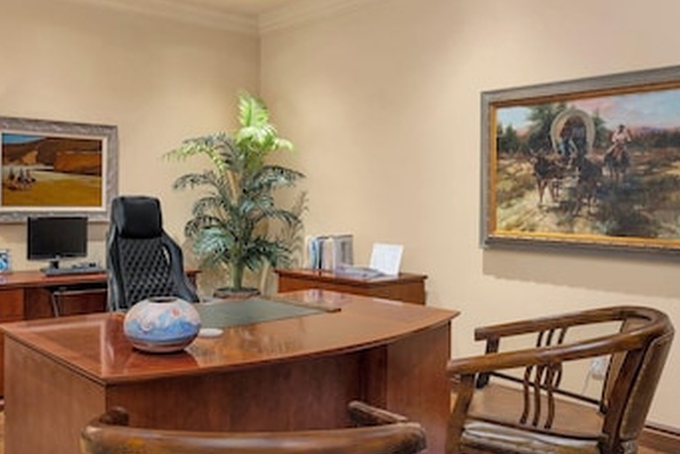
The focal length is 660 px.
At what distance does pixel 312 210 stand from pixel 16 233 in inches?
93.0

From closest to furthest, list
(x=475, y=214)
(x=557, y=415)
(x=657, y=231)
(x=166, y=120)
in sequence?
(x=557, y=415)
(x=657, y=231)
(x=475, y=214)
(x=166, y=120)

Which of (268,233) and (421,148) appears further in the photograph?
(268,233)

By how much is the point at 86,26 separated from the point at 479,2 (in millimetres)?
2863

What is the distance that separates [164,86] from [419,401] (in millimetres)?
3508

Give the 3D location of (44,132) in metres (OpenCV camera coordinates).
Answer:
(-2.17, -0.70, 4.55)

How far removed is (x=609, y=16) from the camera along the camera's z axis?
3.88 m

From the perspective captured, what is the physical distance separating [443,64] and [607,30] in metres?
1.06

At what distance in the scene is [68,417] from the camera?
2.01 meters

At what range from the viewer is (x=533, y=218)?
4192 mm

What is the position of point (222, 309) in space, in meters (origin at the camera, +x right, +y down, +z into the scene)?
(-0.56, 0.39, 3.04)

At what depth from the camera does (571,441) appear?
2354 mm

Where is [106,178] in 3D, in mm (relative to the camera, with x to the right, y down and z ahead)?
(-1837, -386, 4937)

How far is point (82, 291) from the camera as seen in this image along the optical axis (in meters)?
4.23

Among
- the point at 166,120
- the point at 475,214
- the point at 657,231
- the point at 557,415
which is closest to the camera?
the point at 557,415

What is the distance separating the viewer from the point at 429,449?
124 inches

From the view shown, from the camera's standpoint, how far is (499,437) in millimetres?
2421

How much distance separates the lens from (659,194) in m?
3.71

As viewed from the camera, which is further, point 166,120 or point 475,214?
point 166,120

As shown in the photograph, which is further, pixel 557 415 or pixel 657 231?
pixel 657 231

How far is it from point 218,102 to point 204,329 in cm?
354

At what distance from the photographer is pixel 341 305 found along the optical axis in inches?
129

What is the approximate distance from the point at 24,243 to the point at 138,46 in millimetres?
1851
